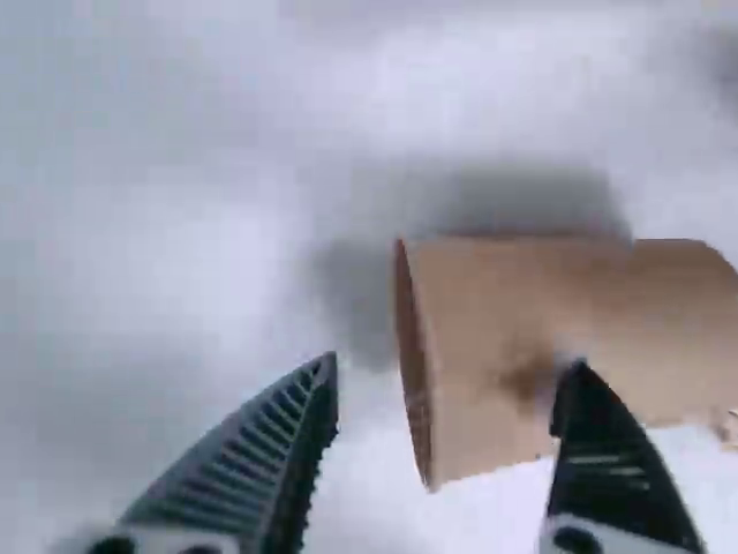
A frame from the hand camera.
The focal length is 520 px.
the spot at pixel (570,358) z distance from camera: 12.9 centimeters
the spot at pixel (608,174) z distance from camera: 17.5 centimeters
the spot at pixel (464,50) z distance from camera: 16.8 centimeters
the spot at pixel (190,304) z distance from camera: 18.9 centimeters
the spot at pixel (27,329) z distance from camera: 19.2 centimeters
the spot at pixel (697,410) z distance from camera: 13.8 centimeters
